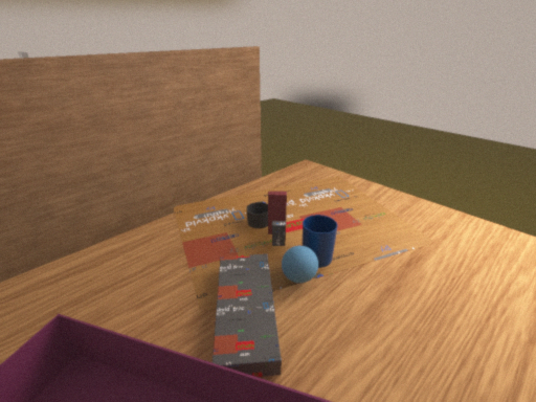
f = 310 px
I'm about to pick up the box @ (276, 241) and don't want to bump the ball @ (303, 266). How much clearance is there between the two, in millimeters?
69
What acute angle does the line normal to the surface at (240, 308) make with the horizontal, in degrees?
90
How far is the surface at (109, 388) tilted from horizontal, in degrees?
0
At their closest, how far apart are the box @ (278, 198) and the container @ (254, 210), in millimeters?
12
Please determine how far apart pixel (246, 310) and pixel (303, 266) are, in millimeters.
126
